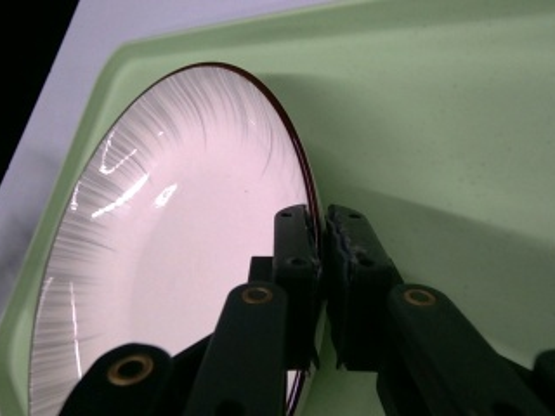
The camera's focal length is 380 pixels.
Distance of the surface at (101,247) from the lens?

~8.2 inches.

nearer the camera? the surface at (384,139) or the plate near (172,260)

The surface at (384,139).

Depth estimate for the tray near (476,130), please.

~4.3 inches.

